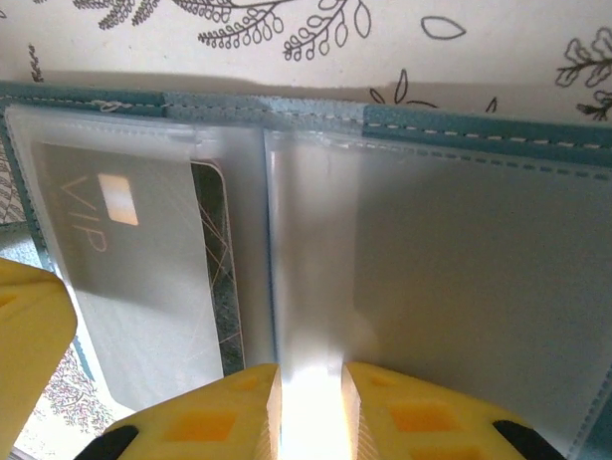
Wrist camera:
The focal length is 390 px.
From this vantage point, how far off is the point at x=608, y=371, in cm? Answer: 6.5
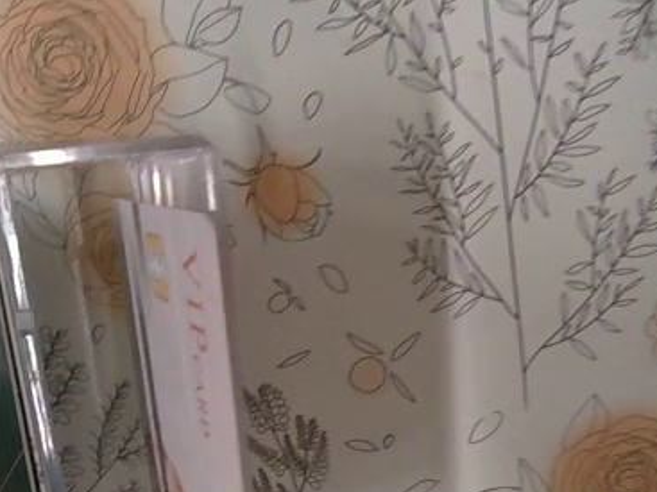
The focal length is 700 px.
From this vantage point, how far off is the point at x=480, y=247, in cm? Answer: 16.8
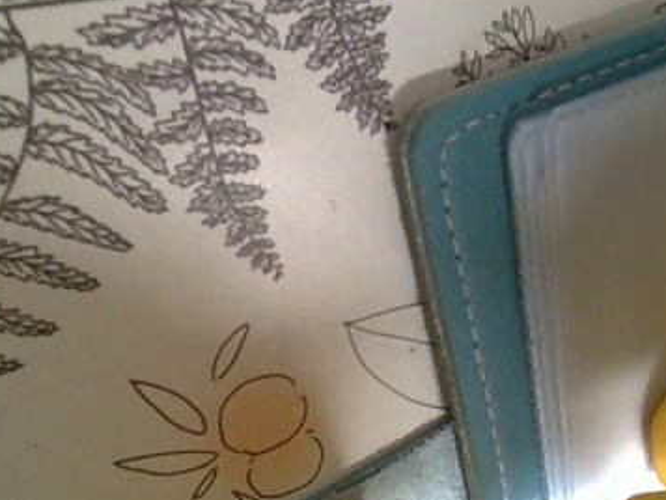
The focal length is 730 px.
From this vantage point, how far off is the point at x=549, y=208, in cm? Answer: 8.4
